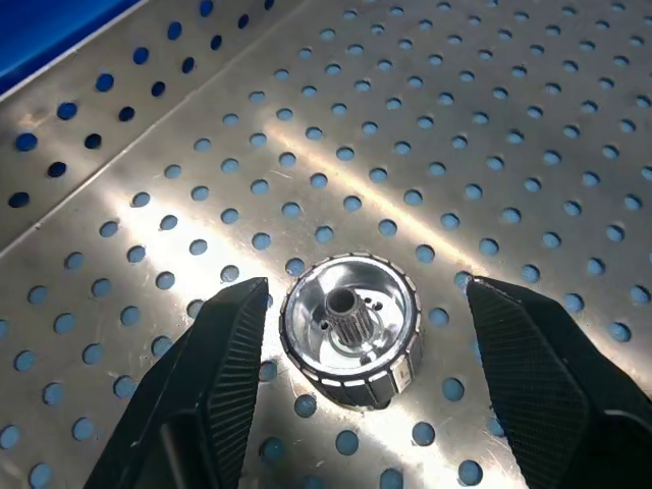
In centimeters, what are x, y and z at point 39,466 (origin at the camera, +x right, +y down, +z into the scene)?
(-8.5, 6.6, 11.8)

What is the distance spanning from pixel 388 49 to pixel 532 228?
0.340ft

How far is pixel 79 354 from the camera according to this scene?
0.430 feet

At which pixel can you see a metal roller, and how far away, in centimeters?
(352, 332), 10.5 centimeters

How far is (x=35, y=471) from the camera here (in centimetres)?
11.8

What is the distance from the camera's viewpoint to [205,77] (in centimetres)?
17.5

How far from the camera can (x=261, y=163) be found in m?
0.16

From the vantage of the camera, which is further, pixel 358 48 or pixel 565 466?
pixel 358 48

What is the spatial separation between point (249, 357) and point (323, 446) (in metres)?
0.05

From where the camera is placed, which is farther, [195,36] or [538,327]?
[195,36]

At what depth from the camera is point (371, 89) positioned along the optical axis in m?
0.17

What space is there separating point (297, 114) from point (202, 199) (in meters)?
0.05

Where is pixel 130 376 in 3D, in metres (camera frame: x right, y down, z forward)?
(-0.061, 0.043, 0.128)

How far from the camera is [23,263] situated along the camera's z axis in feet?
0.48

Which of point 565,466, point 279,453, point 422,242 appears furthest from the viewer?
point 422,242

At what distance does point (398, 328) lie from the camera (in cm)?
10.8

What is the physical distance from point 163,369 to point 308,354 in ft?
0.15

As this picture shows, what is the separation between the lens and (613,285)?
13.7 cm
